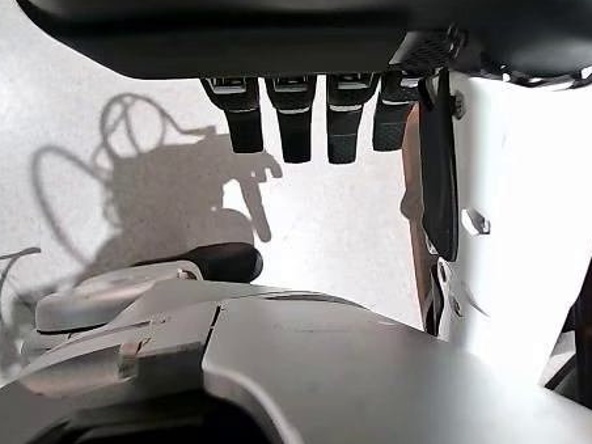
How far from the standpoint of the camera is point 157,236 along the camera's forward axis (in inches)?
22.52

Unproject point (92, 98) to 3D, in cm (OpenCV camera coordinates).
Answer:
(-25.9, -15.7, 54.3)

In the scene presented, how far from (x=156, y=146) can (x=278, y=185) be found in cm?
17.5

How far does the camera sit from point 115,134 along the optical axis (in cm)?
55.3

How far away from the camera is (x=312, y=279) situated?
0.64m

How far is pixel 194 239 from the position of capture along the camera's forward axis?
587 millimetres

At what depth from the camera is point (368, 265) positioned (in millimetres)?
673

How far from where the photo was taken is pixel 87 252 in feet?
1.79

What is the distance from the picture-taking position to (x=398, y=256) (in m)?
0.69

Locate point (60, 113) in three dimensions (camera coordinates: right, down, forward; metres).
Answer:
(-0.291, -0.136, 0.533)

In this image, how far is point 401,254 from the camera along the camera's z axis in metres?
0.69

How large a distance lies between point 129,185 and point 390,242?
1.310 ft

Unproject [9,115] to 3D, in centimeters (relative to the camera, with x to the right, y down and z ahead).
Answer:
(-34.2, -12.8, 51.6)

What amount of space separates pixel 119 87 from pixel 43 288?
0.27 meters

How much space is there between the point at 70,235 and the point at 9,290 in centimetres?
8.8

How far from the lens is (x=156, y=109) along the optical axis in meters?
0.57

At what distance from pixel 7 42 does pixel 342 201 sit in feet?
1.58

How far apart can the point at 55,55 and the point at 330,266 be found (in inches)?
18.24
